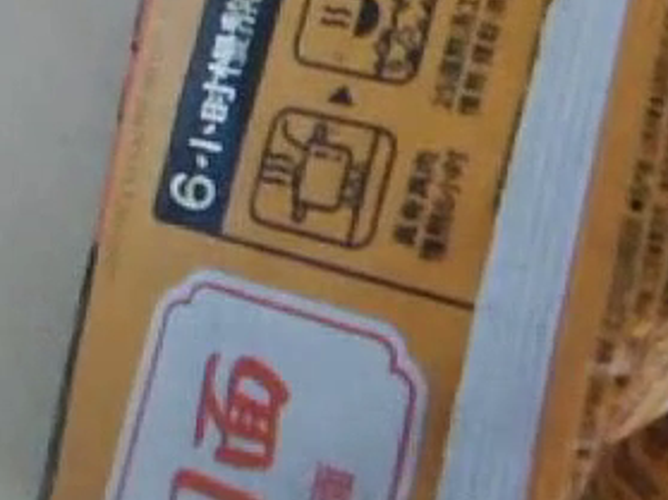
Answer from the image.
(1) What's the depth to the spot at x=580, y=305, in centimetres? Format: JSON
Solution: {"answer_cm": 13.5}
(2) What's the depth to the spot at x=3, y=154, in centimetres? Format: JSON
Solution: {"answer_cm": 19.5}
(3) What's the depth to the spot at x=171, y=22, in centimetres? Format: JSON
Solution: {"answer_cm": 15.9}
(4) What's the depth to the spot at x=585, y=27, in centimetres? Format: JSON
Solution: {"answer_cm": 14.0}
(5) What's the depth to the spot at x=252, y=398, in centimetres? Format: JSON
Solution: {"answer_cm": 14.7}
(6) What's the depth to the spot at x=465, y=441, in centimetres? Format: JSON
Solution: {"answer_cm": 13.8}
